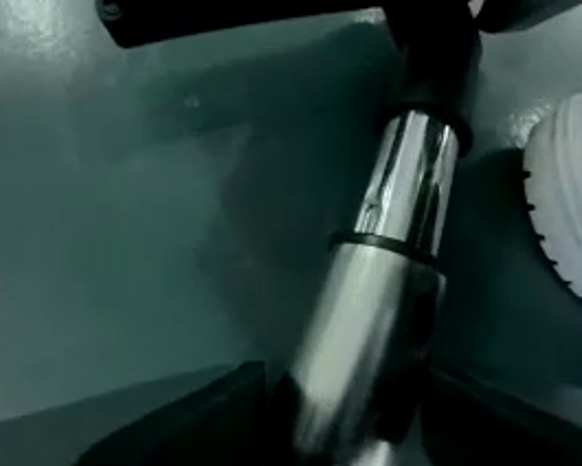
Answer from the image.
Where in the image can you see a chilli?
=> I don't see any chilli in this image.
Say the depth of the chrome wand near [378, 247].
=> 4.8 inches
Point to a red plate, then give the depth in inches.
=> I don't see any red plate in this image.
